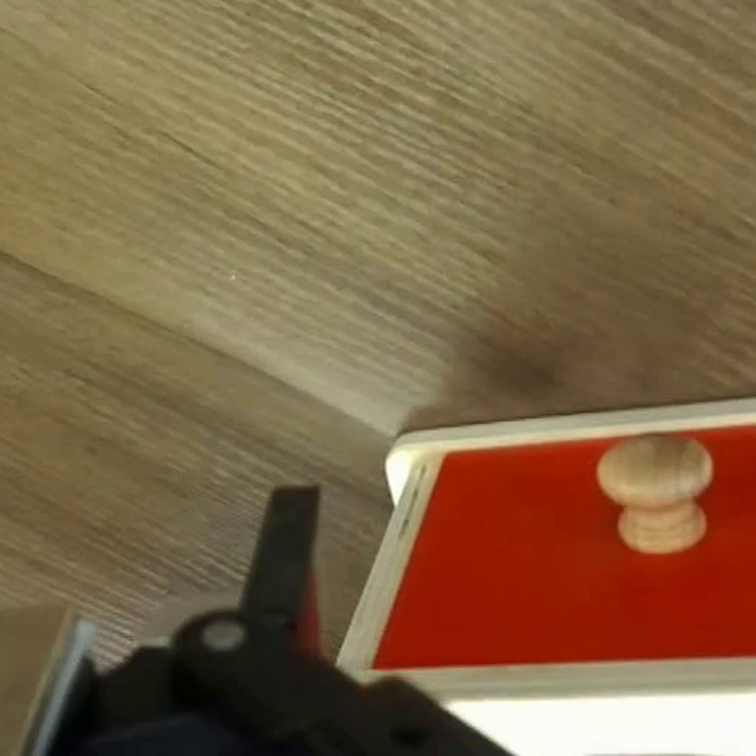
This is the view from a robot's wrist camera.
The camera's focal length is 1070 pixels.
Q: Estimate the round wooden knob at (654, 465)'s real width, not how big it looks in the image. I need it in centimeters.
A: 1.9 cm
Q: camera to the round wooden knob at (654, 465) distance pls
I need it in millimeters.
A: 223 mm
